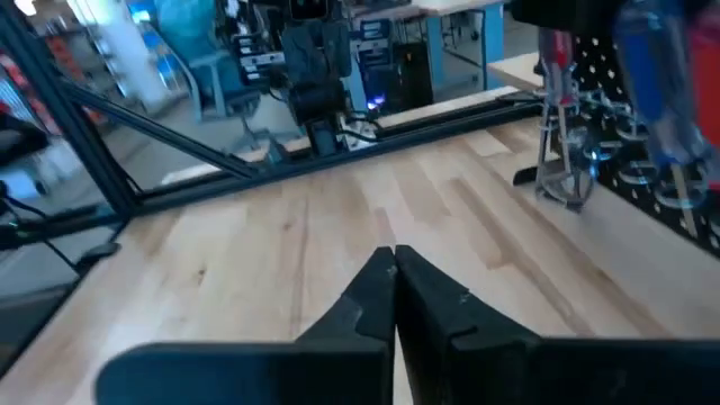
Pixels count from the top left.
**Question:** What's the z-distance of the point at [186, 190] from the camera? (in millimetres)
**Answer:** 643 mm

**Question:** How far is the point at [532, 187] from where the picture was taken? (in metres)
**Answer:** 0.449 m

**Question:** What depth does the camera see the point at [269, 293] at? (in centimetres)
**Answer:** 39.4 cm

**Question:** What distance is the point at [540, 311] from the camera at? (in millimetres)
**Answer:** 299 mm

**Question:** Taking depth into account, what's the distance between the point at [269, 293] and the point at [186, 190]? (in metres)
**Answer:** 0.345 m

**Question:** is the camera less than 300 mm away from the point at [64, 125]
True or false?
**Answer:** false

